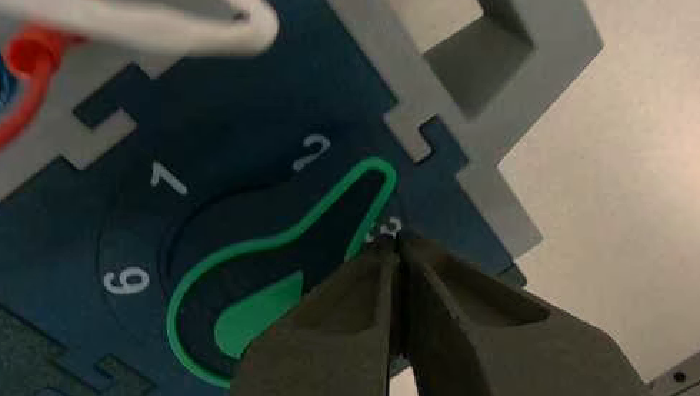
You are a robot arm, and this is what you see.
Input: Point to the knob, then give the depth in millimetres.
Output: (252, 278), 128 mm
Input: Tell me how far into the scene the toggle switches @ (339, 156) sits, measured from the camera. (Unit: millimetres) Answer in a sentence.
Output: I'd need a view that shows the toggle switches, and this one doesn't.
